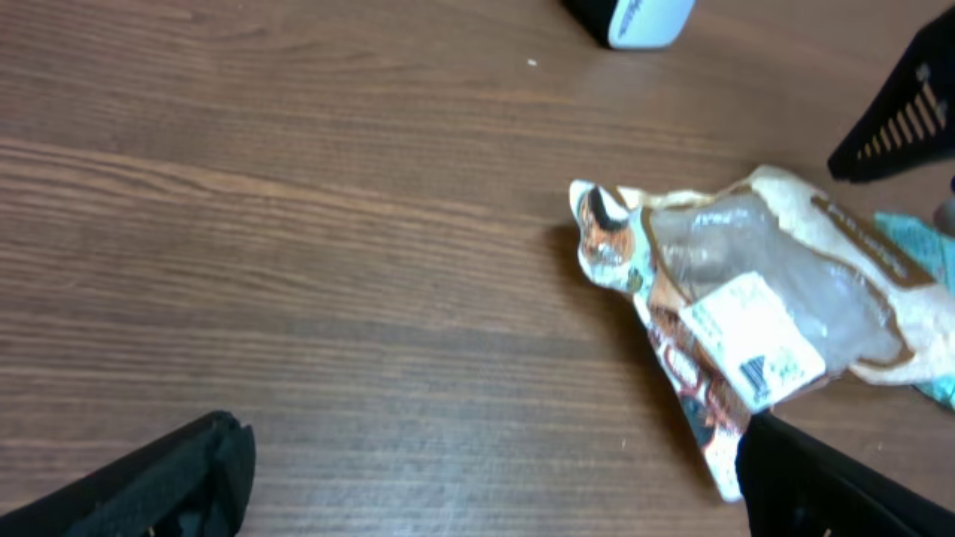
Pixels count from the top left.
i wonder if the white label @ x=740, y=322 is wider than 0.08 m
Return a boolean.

False

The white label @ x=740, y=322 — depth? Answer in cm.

20.2 cm.

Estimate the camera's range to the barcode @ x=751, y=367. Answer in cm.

19.1 cm.

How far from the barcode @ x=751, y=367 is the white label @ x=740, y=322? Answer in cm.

2.0 cm.

